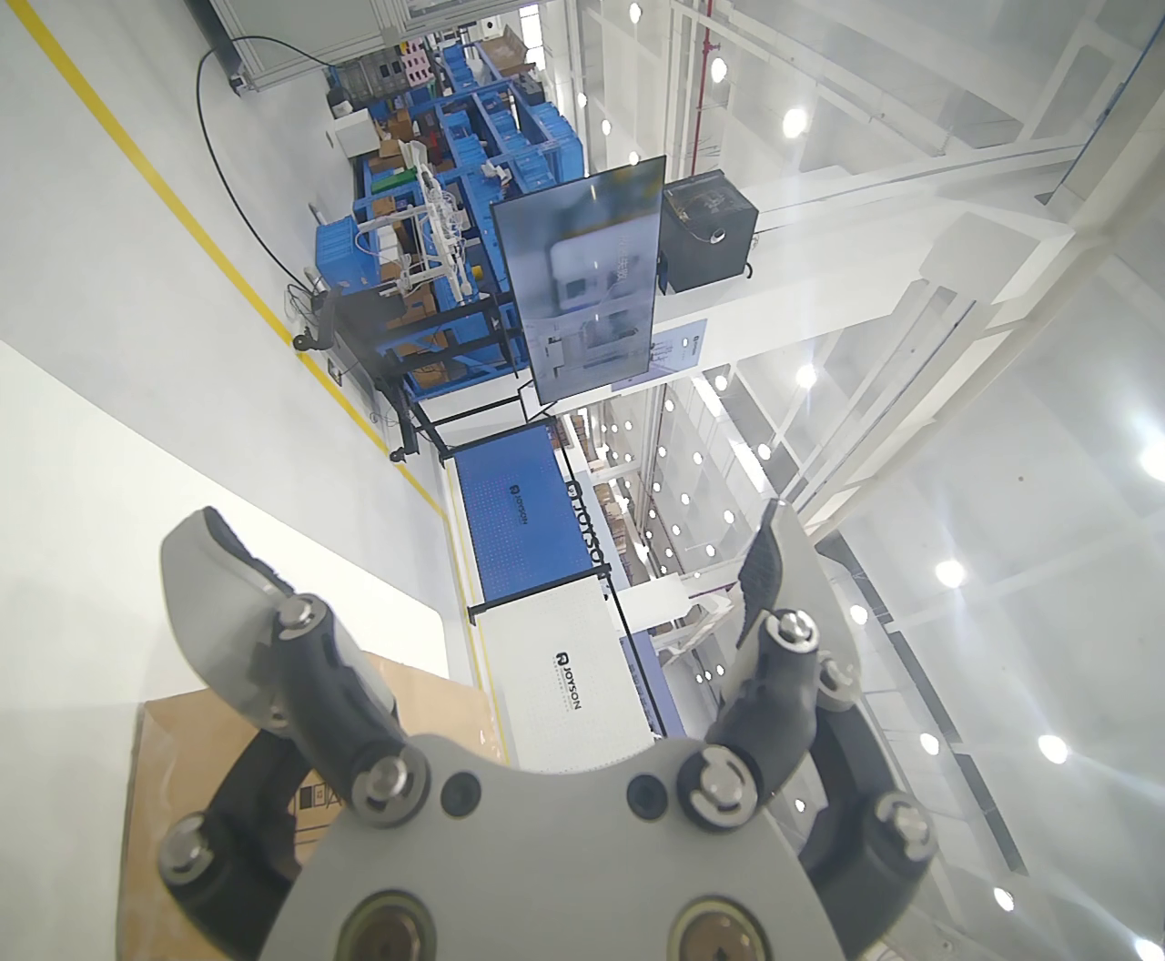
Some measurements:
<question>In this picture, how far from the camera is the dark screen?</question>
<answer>~2.35 meters</answer>
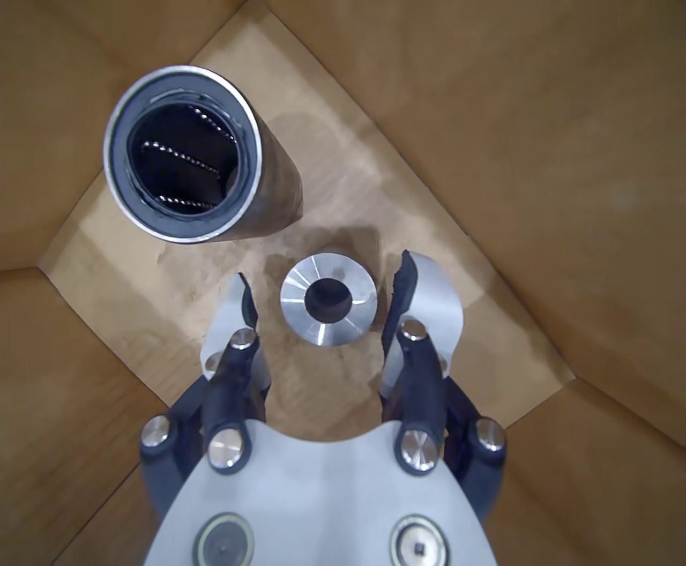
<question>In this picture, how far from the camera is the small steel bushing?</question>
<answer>~0.11 meters</answer>
